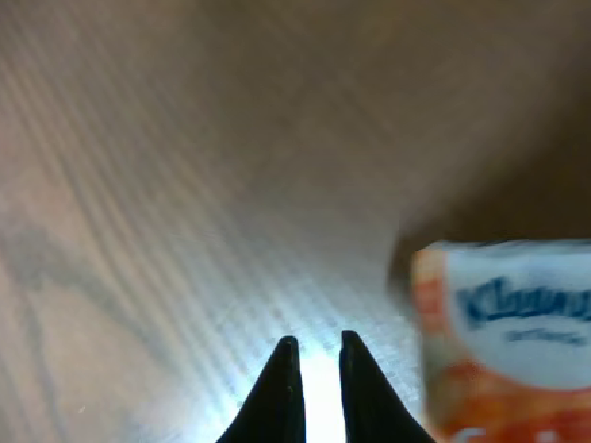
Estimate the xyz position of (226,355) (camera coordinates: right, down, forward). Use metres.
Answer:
(-0.023, 0.044, 0.146)

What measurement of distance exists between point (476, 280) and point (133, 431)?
140 mm

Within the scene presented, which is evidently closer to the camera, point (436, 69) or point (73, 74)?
point (436, 69)

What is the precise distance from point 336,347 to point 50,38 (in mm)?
167

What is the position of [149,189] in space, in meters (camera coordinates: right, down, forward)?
(-0.053, -0.012, 0.160)

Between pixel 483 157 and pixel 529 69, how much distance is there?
24mm

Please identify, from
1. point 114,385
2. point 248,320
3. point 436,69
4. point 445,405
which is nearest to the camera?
point 445,405

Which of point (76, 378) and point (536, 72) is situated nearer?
point (536, 72)

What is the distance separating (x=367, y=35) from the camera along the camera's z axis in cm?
12.4

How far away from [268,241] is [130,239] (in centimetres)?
5.8

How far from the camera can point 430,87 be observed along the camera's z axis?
117 millimetres

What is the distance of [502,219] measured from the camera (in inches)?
4.32

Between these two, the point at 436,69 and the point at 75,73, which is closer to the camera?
the point at 436,69

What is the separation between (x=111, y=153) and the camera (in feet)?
0.549

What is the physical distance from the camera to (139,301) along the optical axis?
0.162 metres

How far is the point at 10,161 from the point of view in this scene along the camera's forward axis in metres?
0.193

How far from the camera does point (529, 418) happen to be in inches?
3.17

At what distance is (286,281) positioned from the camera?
13.6 cm

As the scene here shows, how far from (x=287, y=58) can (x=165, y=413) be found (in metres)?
0.128

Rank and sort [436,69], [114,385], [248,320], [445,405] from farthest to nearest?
[114,385], [248,320], [436,69], [445,405]

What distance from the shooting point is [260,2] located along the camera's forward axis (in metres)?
0.137

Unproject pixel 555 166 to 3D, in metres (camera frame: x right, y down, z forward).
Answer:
(0.063, -0.013, 0.104)

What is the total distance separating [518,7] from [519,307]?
0.076m
